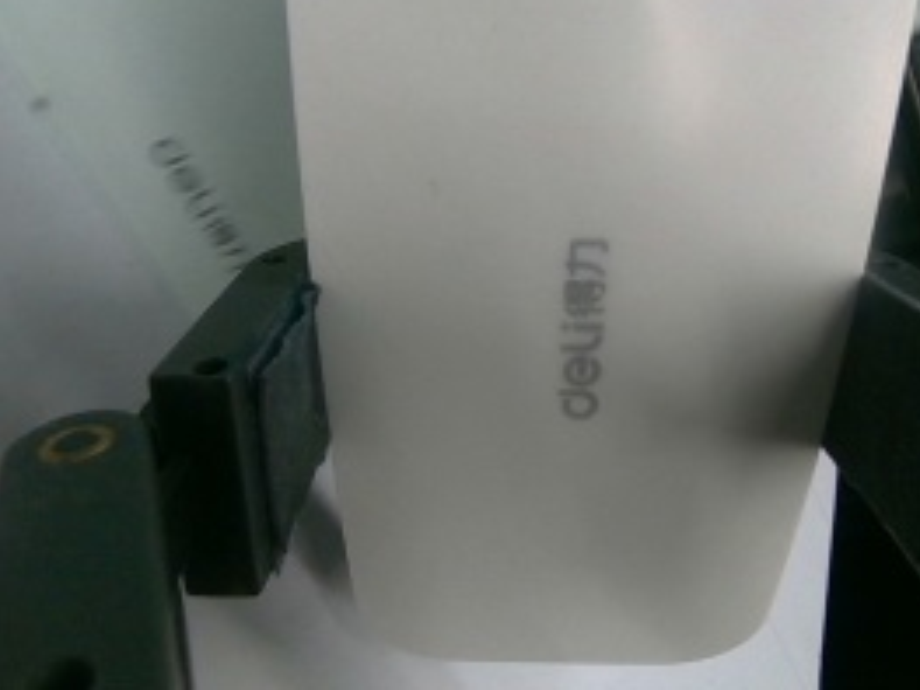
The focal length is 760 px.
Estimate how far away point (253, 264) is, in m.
0.090
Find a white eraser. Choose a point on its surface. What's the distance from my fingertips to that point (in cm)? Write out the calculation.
Where the fingertips would meet: at (569, 313), depth ≈ 11.2 cm
White eraser: at (592, 253), depth ≈ 8.4 cm
Ahead = object depth − fingertip depth = 8.4 − 11.2 = -2.8 cm
Right of the fingertips ≈ 0.0 cm
Down from the fingertips ≈ -0.8 cm
Straight-line distance = √(ahead² + right² + down²) = √((-2.8)² + 0.0² + (-0.8)²) = 2.9 cm
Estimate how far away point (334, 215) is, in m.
0.084
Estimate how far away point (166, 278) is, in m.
0.119
